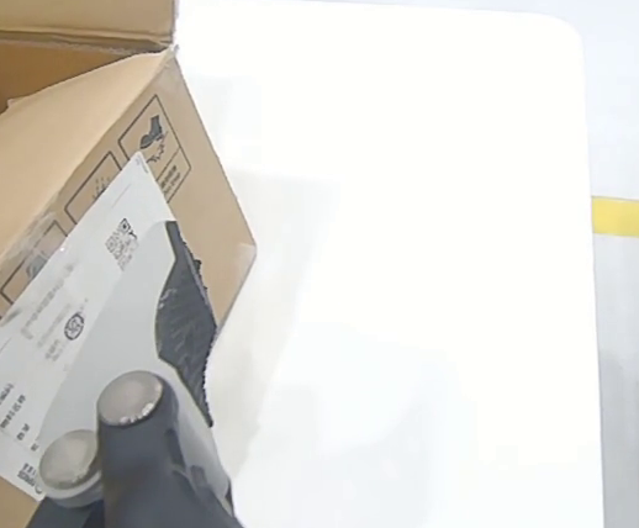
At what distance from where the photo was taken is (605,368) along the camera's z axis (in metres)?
0.949

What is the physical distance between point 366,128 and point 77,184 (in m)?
0.263

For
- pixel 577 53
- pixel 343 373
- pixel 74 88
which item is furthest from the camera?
pixel 577 53

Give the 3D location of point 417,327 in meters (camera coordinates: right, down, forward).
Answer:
(0.055, 0.039, 0.364)

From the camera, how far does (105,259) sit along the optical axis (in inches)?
10.92

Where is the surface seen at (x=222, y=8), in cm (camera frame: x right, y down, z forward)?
(-10.4, -25.8, 61.7)

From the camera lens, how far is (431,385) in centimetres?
34.1

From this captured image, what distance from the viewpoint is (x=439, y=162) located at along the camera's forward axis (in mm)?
438

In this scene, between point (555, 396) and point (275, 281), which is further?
point (275, 281)

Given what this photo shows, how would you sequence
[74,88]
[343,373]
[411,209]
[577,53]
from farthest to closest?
[577,53] > [411,209] > [343,373] > [74,88]

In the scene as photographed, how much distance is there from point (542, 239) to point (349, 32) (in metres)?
0.298

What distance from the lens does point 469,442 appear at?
31.7 centimetres

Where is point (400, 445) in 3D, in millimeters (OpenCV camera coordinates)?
(40, 97, 326)

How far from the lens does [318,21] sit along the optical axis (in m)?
0.575

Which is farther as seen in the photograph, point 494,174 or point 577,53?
point 577,53

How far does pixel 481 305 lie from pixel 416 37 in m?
0.295

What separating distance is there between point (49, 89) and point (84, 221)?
8.5 centimetres

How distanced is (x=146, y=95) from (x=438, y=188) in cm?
21.4

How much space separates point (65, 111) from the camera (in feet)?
0.932

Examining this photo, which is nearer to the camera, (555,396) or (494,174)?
(555,396)

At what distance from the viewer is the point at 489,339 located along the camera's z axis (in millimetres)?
347

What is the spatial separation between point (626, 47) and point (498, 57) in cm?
118.0

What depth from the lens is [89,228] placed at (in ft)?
0.871
